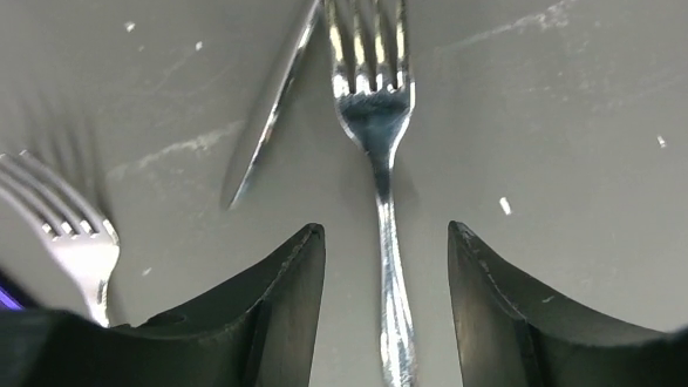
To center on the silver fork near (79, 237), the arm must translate left.
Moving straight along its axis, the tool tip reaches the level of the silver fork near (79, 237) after one centimetre.
